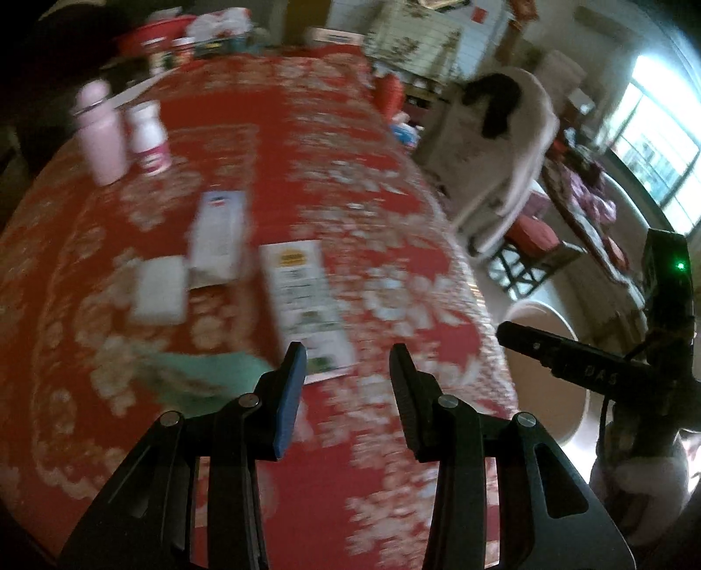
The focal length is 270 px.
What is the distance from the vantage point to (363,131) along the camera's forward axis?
473 mm

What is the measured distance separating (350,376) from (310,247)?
11.7 cm

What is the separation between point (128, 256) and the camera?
8.85 inches

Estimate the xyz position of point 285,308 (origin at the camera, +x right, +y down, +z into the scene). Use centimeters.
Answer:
(-4.6, 1.6, 19.8)

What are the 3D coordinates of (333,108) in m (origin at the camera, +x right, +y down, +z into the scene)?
(-0.030, -0.407, 0.519)

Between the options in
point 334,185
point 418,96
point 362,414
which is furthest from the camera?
point 418,96

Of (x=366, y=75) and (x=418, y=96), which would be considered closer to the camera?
(x=366, y=75)

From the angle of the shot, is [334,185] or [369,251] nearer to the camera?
[369,251]

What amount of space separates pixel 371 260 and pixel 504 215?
638 millimetres

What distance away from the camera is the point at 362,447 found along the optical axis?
189mm

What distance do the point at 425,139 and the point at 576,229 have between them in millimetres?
1675

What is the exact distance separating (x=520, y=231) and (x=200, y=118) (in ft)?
4.810

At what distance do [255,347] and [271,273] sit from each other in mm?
64

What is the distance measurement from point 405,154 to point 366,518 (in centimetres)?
53.8

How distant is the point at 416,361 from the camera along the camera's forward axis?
24.0 cm

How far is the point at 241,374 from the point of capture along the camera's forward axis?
156mm

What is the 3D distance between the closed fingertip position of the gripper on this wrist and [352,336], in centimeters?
11.0

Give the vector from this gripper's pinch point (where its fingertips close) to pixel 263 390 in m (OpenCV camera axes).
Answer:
(-0.029, 0.001, -0.045)

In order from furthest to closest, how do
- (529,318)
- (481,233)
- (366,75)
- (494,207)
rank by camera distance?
1. (481,233)
2. (494,207)
3. (366,75)
4. (529,318)

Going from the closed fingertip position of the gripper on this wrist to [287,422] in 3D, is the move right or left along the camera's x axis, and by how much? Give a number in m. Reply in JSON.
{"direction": "left", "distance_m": 0.019}

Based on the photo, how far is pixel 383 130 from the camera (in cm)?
49.8

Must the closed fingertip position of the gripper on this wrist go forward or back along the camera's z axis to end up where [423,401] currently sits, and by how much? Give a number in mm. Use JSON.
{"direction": "back", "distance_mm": 50}

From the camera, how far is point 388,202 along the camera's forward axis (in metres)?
0.357

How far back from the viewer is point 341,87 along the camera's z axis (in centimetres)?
58.3

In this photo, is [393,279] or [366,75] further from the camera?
[366,75]

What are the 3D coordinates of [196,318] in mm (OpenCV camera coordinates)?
(-134, 29, 213)

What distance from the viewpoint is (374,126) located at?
50.3 cm
